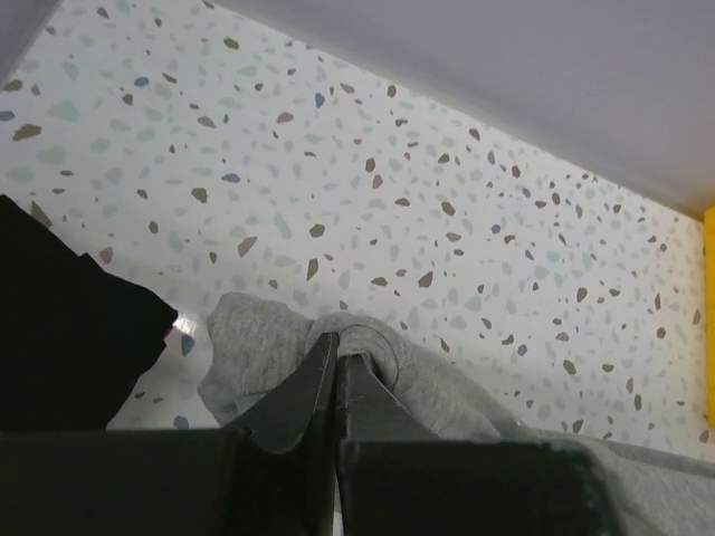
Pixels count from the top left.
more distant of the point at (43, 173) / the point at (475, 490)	The point at (43, 173)
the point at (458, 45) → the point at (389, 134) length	14.0 centimetres
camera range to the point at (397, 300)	49.9 centimetres
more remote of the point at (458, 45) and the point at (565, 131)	The point at (565, 131)
